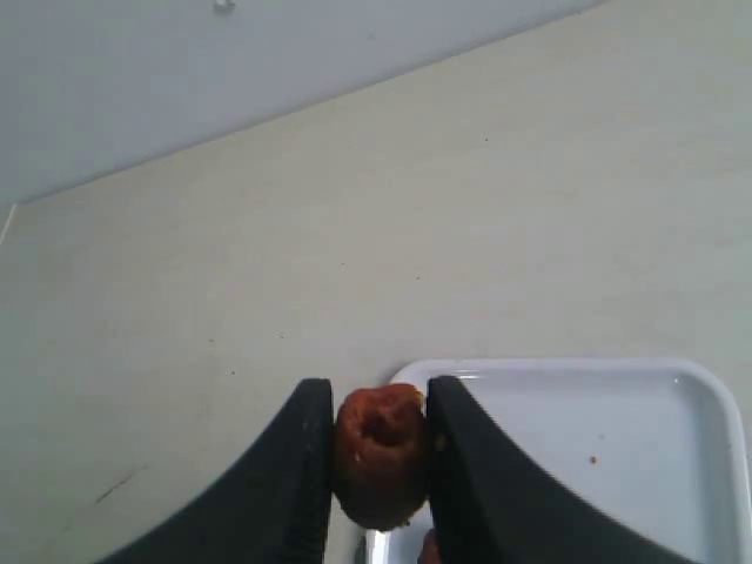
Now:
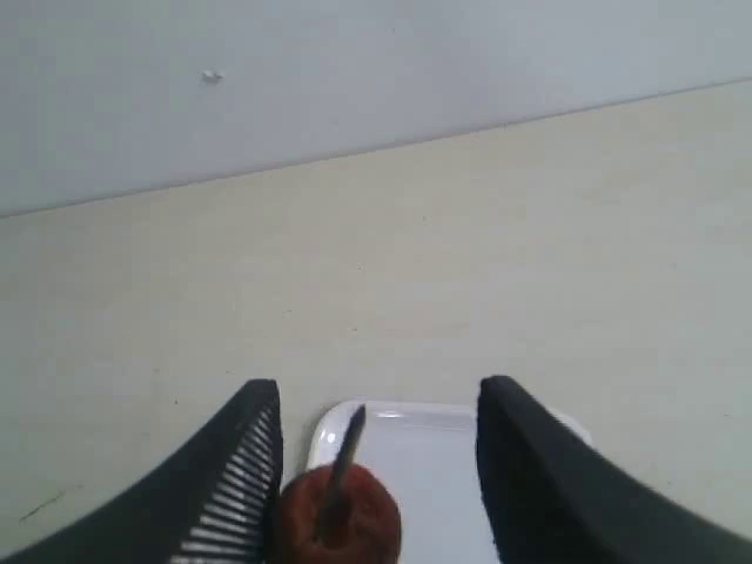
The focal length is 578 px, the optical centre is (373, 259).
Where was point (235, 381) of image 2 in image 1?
[292, 346]
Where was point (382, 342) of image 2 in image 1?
[450, 291]
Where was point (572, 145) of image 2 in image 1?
[667, 23]
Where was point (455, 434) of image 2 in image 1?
[548, 392]
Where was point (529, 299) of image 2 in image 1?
[627, 222]
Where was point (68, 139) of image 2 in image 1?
[90, 102]
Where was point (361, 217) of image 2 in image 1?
[412, 149]
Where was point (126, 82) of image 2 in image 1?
[134, 27]
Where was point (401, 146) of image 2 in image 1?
[451, 58]
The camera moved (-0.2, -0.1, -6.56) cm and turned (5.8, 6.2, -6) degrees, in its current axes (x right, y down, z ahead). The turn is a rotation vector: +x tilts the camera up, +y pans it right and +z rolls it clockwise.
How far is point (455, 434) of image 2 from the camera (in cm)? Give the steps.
Same point in image 1: (548, 392)
Lens distortion: small
Corrected for the turn = (548, 392) rotated by (-5.8, -6.2, 6) degrees = (468, 466)
Shift in y = 466 - 434 = 32 px
Pixels from centre = 466 - 259 = 207 px
Depth = (focal length · move down - pixels from centre · move ahead) / shift = (578 · (-0.1) - 207 · (-6.56)) / 32 = (-57.8 - (-1357.92)) / 32 = 1300.12 / 32 = 40.6 cm
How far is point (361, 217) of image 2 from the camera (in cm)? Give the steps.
Same point in image 1: (412, 149)
Lens distortion: small
Corrected for the turn = (412, 149) rotated by (-5.8, -6.2, 6) degrees = (357, 210)
Shift in y = 210 - 217 = -7 px, too small to triangulate
Estimated depth ≈ 54.2 cm
